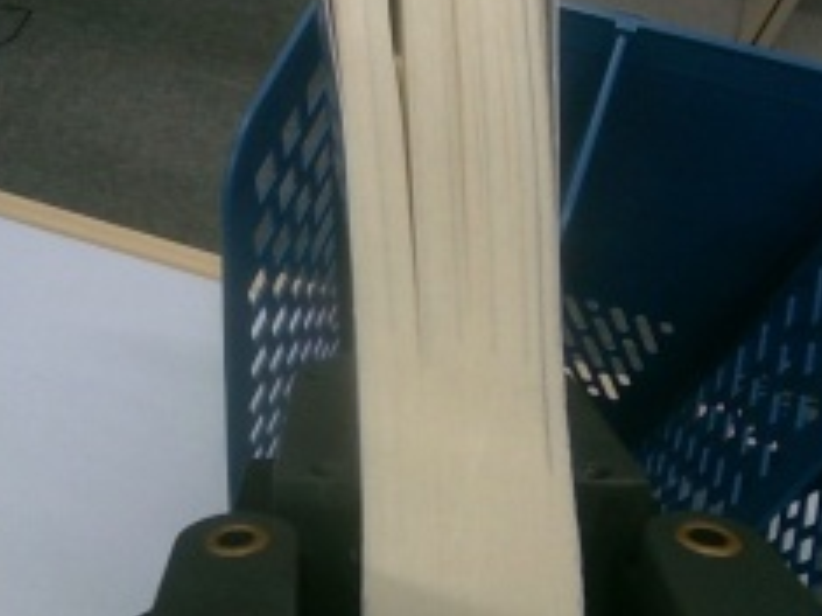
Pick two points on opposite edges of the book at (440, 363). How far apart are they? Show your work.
True size ≈ 2.1 cm
Opposite edges: (359, 367), (562, 359)
Apparent size = √((562 − 359)² + (367 − 359)²) = 203 px
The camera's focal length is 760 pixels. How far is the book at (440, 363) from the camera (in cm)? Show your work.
Depth = focal length × true size ÷ apparent size = 760 × 2.1 ÷ 203 = 7.9 cm
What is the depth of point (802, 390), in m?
0.215
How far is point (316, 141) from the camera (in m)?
0.237
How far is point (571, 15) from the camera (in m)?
0.207
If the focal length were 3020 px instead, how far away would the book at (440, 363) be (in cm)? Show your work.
Depth = focal length × true size ÷ apparent size = 3020 × 2.1 ÷ 203 = 31.2 cm
